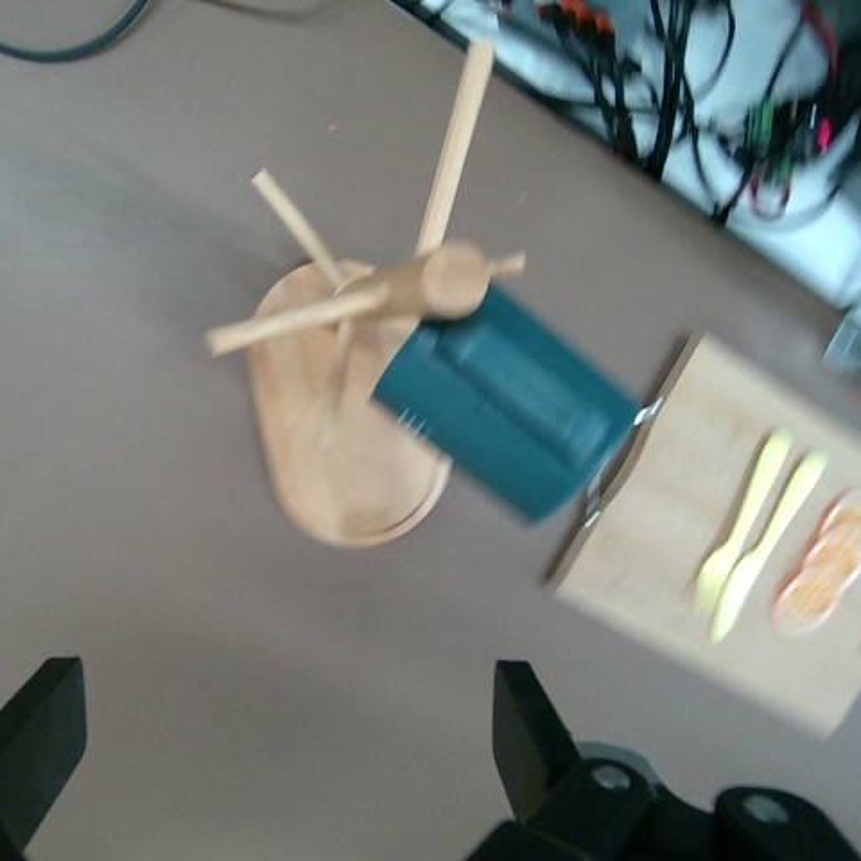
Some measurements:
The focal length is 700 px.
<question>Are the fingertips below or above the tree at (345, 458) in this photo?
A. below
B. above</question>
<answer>A. below</answer>
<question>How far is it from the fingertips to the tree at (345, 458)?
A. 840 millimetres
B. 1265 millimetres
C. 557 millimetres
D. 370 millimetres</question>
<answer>D. 370 millimetres</answer>
